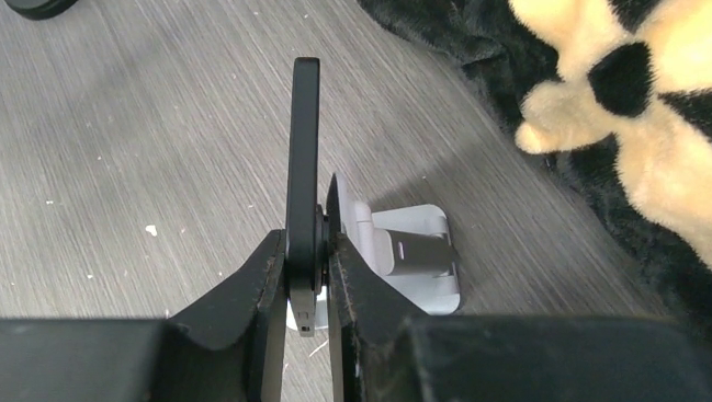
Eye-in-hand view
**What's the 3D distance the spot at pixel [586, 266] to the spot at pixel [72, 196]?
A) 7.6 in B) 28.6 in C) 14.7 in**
C

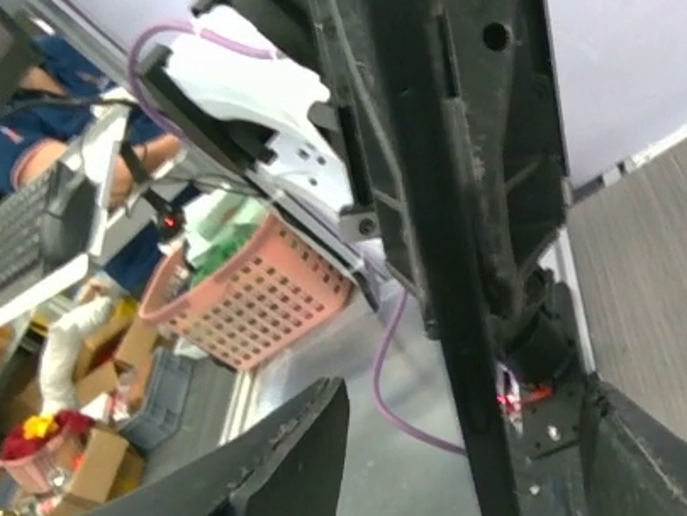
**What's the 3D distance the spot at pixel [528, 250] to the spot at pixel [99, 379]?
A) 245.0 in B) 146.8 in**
B

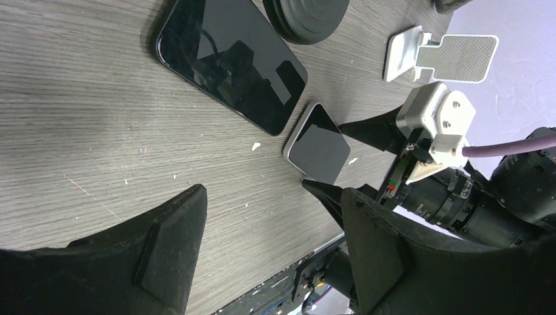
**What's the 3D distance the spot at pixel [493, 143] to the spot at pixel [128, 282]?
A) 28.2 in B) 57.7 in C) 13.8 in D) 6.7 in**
A

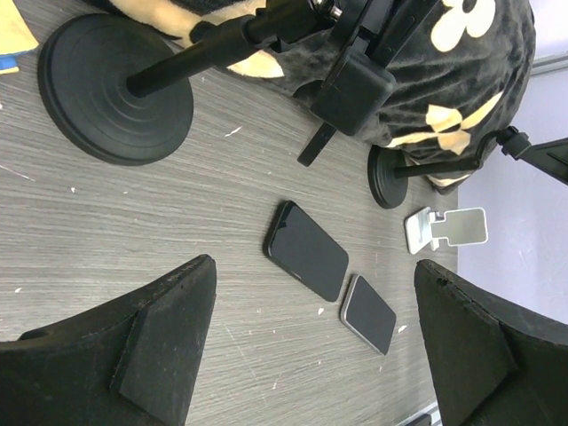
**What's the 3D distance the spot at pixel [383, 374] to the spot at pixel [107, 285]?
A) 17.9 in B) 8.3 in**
A

